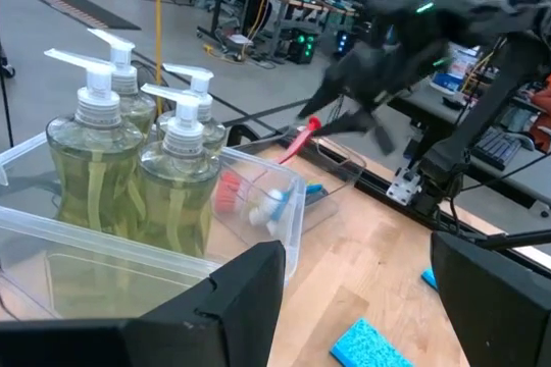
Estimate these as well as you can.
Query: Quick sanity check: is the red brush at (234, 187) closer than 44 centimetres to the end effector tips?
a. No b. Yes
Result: b. Yes
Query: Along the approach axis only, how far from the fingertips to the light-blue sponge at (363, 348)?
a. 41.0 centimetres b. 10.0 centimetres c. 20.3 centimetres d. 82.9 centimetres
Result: c. 20.3 centimetres
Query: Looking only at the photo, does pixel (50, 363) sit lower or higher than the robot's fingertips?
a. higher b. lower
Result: b. lower
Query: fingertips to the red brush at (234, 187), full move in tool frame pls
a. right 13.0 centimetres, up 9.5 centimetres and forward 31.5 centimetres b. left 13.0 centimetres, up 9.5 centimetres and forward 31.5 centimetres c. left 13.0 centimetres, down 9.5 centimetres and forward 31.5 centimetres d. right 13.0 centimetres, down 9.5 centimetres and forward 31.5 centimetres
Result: c. left 13.0 centimetres, down 9.5 centimetres and forward 31.5 centimetres
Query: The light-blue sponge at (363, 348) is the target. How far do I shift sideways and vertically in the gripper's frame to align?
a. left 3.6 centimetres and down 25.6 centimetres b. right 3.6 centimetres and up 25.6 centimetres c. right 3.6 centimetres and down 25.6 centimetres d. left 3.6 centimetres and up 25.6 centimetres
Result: c. right 3.6 centimetres and down 25.6 centimetres
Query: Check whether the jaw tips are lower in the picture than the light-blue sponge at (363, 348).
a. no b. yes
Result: a. no
